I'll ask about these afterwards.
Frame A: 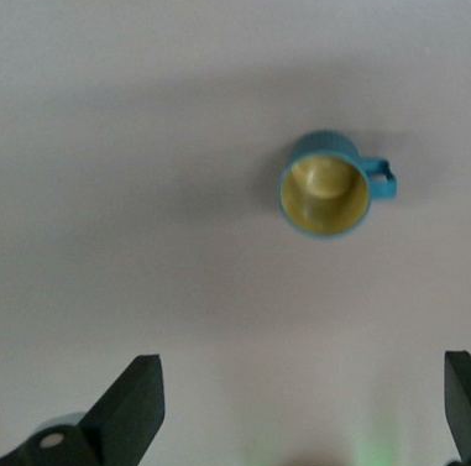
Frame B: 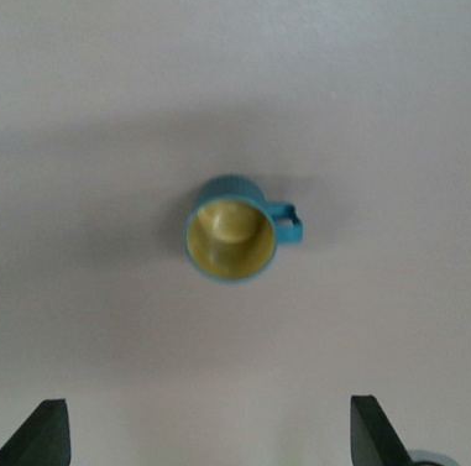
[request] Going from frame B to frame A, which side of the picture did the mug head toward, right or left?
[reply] Right
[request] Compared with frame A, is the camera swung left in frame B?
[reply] No
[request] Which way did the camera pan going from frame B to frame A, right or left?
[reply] Left
